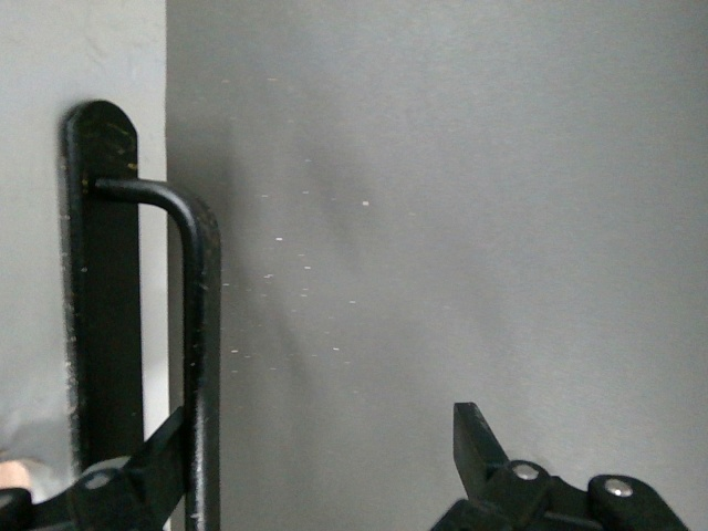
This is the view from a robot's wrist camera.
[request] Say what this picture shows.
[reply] A black handle on a pale surface beside a large grey surface, with black gripper fingers at the bottom of the view.
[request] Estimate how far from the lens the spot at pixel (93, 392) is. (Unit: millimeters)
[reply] 134
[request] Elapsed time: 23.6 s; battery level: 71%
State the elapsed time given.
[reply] 23.6 s
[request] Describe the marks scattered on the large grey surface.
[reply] Small whitish specks
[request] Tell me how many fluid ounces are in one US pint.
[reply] There are 16 US fluid ounces in one US pint.
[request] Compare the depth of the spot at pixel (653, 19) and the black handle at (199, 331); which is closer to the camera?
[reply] black handle at (199, 331)
